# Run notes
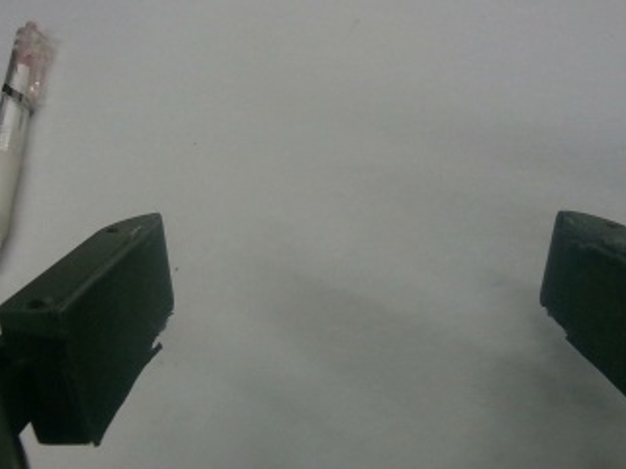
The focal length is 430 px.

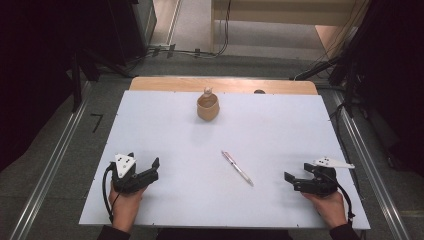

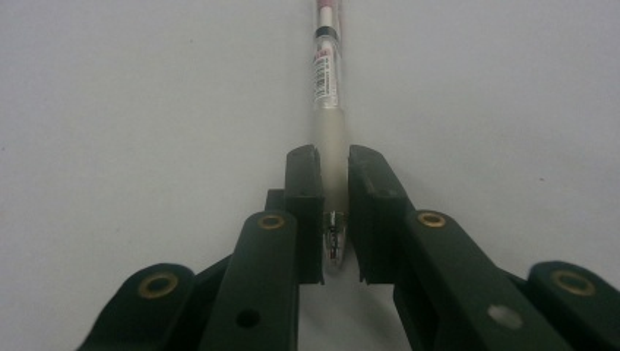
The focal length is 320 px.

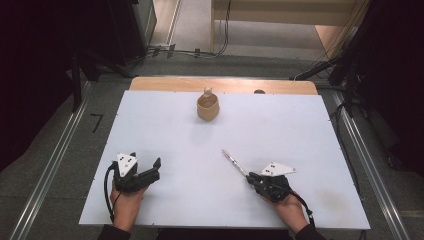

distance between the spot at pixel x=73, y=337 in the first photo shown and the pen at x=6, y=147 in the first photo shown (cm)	15.1
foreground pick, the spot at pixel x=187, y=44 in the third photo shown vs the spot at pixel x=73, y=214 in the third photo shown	spot at pixel x=73, y=214 in the third photo shown
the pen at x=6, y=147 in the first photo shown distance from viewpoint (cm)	17.5
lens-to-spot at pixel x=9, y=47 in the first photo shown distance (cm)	23.1
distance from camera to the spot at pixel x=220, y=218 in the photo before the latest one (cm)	10.9
